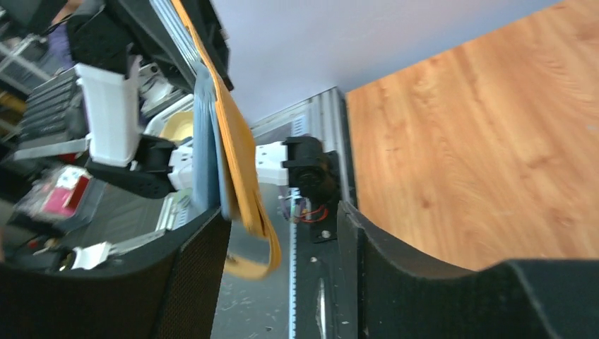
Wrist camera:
Depth ordering question: the spot at (380, 247) in front of the spot at (312, 220) relative to the camera?

yes

What distance separates the spot at (325, 283) from the camera? I need it in inches. Number only.

20.2

For the log: distance between the spot at (217, 247) and the spot at (380, 247)? I need it in inches. Number only.

2.6

what depth is the spot at (538, 188) at
I need it in inches. Number only.

16.6

From the camera's point of view, is the spot at (217, 247) more than 10 inches away?

no

